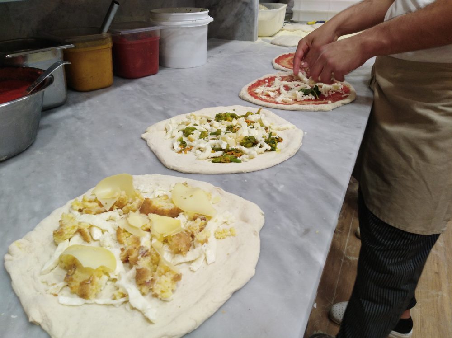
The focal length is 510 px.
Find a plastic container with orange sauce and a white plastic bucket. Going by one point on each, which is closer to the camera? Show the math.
Plastic container with orange sauce: at (87, 58), depth ~ 130.7 cm
White plastic bucket: at (182, 36), depth ~ 154.9 cm
Comparison: 130.7 < 154.9
Answer: plastic container with orange sauce
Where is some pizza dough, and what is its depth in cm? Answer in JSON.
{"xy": [218, 168], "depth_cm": 102.8}
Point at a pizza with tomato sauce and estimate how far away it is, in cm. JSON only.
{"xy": [297, 92], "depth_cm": 134.5}
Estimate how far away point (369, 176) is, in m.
1.23
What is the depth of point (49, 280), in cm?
80.5
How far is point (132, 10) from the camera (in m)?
1.63
